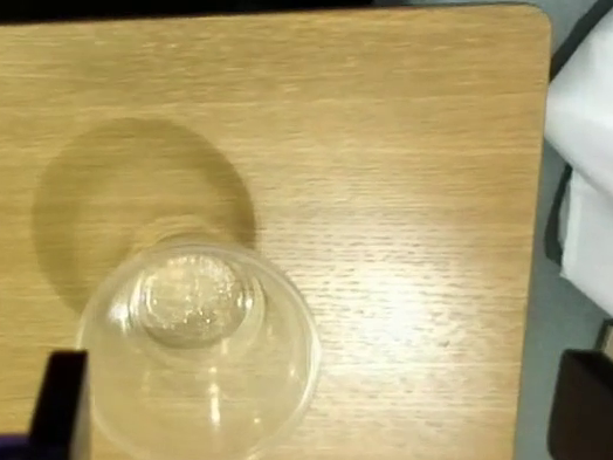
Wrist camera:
How far from the camera would you say pixel (579,251) is? Round it. Spell it out.
Seventy-two centimetres
Tell me the distance from the camera to pixel (204,107). Round it. Spell it out.
Thirty-eight centimetres
What is the Euclidean distance between pixel (579,251) and pixel (204,107)? Round it. Spell it out.
Forty-four centimetres
How far back from the lens is pixel (585,324)? Round it. Spell it out.
Seventy-six centimetres
Estimate the camera's range to pixel (328,340). Round it. Spell it out.
Forty-two centimetres
What is the true 3D distance from pixel (300,22) to pixel (585,324)? Round it. Spell it out.
Forty-eight centimetres
what depth is pixel (217,46) at
Round it. Spell it out.
Thirty-seven centimetres
